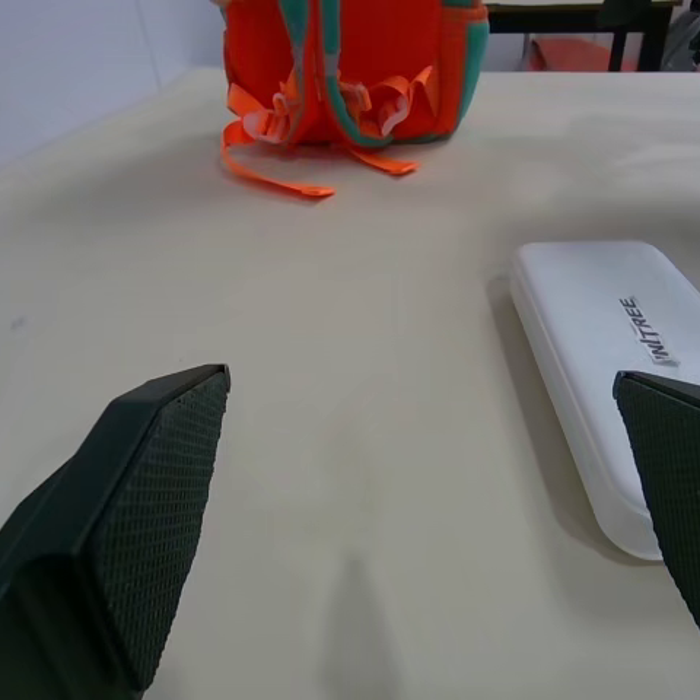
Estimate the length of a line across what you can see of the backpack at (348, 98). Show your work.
True size: about 19.9 cm
Endpoints: (228, 98), (471, 98)
Size in the image = 471 - 228 = 243 px
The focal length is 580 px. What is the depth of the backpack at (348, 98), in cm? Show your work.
Distance = focal length * true size / size in the image = 580 * 19.9 / 243 = 47.5 cm
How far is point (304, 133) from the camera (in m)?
0.478
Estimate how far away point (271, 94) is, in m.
0.462
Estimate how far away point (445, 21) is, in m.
0.415
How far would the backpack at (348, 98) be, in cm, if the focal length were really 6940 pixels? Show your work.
Distance = focal length * true size / size in the image = 6940 * 19.9 / 243 = 568.3 cm
